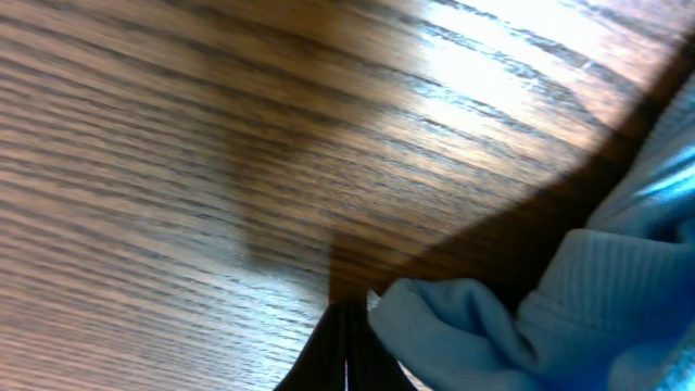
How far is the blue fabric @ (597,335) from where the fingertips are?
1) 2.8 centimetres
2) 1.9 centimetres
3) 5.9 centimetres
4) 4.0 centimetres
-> 3
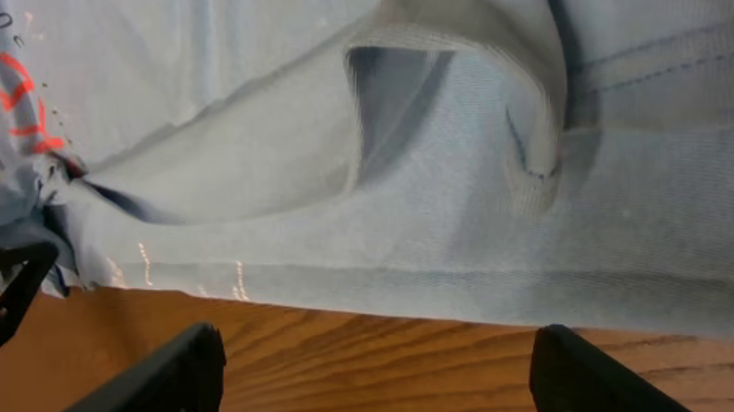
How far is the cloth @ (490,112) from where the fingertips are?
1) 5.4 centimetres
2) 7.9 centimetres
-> 2
